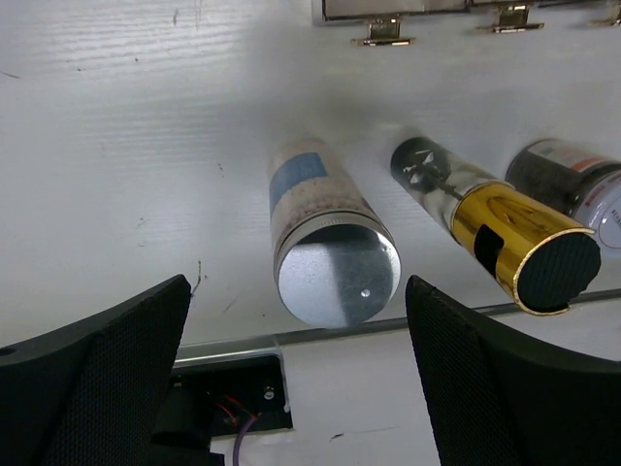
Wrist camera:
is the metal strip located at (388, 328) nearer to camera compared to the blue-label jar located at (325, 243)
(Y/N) N
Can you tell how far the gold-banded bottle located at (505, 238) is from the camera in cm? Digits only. 16.7
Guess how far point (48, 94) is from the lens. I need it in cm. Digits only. 25.6
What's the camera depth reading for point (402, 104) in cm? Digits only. 28.8
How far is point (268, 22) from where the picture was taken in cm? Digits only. 25.3
